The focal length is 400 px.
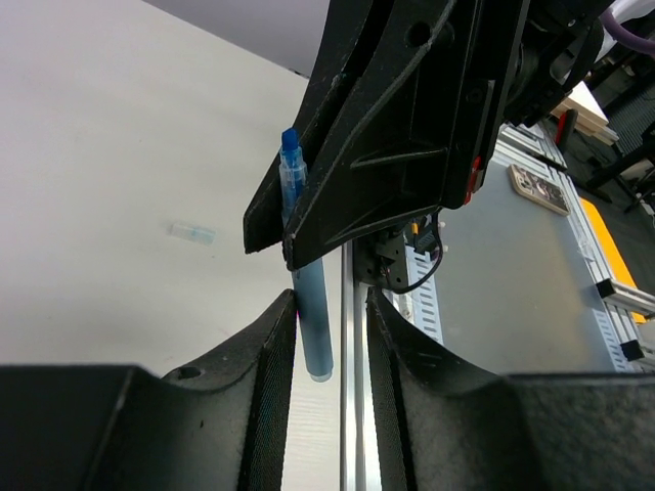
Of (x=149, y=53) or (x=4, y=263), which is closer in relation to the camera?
(x=4, y=263)

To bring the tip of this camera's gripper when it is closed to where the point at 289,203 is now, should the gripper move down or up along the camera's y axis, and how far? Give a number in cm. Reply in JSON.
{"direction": "up", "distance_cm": 3.2}

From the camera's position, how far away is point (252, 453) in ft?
0.240

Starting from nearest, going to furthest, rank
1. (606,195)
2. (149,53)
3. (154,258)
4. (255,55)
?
(154,258), (149,53), (255,55), (606,195)

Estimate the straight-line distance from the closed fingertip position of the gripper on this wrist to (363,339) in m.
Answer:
0.275

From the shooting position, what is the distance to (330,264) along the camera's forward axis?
443mm

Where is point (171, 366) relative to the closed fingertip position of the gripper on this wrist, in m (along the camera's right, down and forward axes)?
(-0.125, 0.075, 0.163)

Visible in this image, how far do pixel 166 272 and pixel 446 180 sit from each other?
0.274m

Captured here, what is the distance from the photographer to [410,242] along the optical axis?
52.8cm

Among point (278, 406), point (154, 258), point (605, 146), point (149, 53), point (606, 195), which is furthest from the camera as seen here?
point (605, 146)

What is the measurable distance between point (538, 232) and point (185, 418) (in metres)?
0.764

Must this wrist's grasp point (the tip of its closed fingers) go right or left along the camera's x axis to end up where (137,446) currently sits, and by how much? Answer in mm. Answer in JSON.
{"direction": "left", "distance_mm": 17}

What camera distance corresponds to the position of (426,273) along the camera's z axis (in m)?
0.504

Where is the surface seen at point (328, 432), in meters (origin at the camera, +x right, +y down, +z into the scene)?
(-0.005, 0.160, 0.345)

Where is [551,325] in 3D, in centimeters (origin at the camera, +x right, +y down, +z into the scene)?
(31.7, 11.5, 58.0)

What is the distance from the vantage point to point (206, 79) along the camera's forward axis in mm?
504

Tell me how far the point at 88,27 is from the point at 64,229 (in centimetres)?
27.6

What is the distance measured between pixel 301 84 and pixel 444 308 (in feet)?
1.259

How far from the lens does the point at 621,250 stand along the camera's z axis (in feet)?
9.384

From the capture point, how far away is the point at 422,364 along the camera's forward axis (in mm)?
84

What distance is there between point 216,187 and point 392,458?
0.384 metres

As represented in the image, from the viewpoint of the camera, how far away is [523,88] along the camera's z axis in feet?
0.695

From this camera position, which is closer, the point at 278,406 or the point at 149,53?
the point at 278,406

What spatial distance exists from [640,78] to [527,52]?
4.666 m

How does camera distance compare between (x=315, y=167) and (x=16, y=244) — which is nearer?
(x=315, y=167)

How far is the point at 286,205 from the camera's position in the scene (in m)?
0.125

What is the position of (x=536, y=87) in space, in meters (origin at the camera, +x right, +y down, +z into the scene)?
(0.115, -0.090, 0.225)
